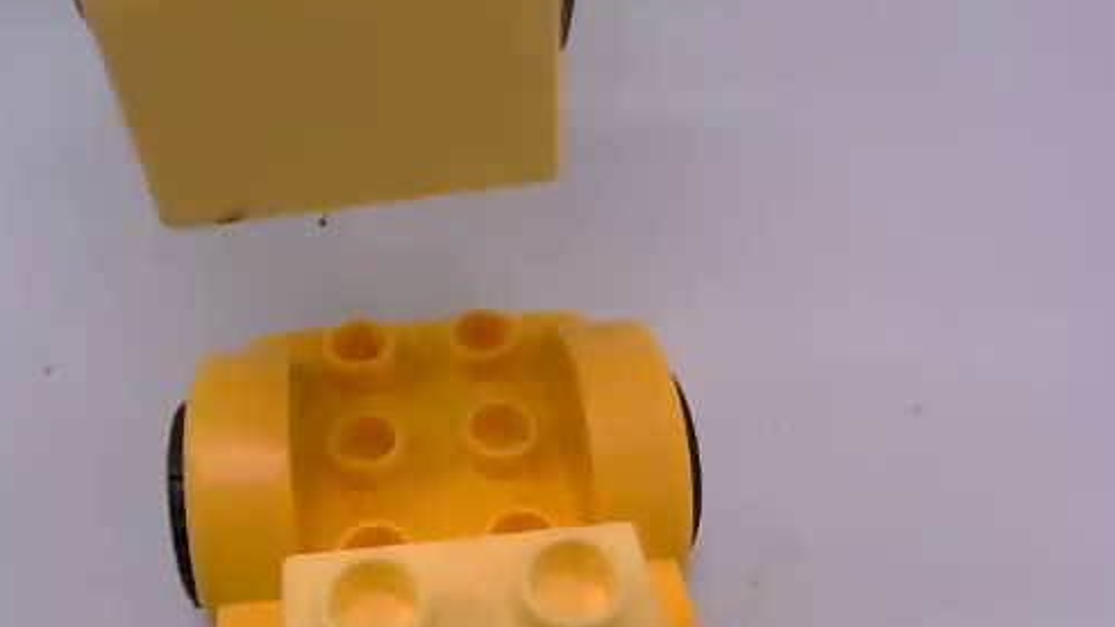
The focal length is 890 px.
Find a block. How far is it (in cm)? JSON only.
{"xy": [325, 42], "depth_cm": 6.2}
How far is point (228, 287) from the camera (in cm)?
16.1
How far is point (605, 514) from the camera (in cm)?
9.9
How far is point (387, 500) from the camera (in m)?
0.104
